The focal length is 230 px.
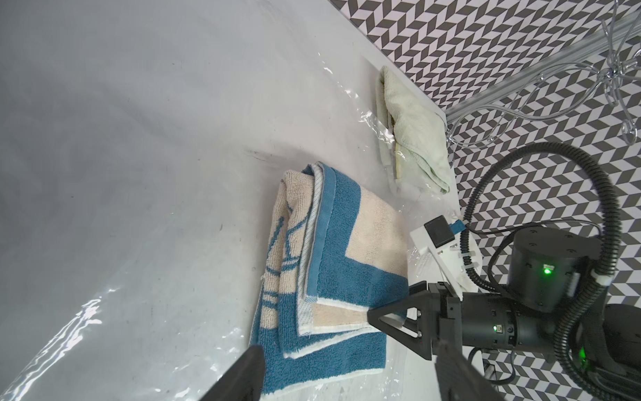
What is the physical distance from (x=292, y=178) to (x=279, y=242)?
0.204 feet

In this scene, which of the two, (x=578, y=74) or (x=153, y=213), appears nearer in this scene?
(x=153, y=213)

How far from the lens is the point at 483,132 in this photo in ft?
2.31

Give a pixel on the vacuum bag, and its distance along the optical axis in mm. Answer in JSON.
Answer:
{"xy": [58, 335], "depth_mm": 148}

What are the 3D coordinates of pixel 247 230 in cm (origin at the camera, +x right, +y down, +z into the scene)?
(-7.4, 2.9, 23.9)

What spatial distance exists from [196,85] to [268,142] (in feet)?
0.28

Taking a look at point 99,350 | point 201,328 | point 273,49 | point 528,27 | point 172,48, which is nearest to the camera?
point 99,350

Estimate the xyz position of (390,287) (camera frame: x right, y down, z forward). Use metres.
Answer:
(0.084, 0.098, 0.273)

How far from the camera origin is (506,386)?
0.58 m

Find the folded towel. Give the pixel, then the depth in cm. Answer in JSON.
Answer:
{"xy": [328, 264], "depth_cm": 22.9}

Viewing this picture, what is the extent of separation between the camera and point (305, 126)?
1.065 feet

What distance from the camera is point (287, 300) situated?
8.30 inches

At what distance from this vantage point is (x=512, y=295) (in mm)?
230

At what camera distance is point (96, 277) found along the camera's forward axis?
16.4cm

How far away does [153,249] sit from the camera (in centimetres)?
18.7

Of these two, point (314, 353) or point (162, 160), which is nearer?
point (162, 160)

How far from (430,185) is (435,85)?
1.125ft

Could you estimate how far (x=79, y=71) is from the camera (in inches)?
7.15

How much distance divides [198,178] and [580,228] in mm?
816
